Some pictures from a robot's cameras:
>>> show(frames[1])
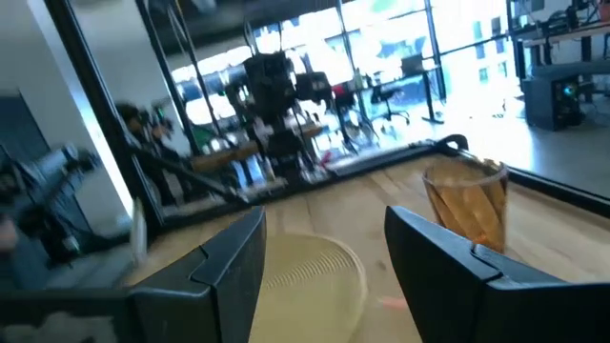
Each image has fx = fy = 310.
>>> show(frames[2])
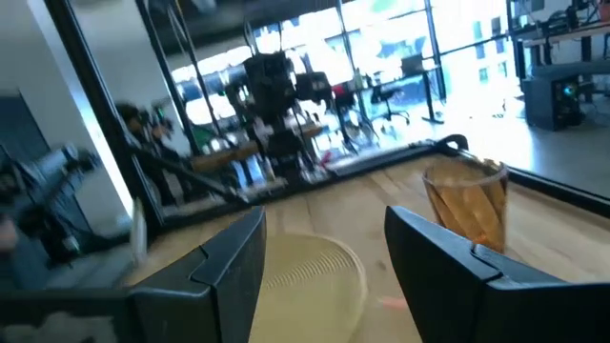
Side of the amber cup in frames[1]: right.
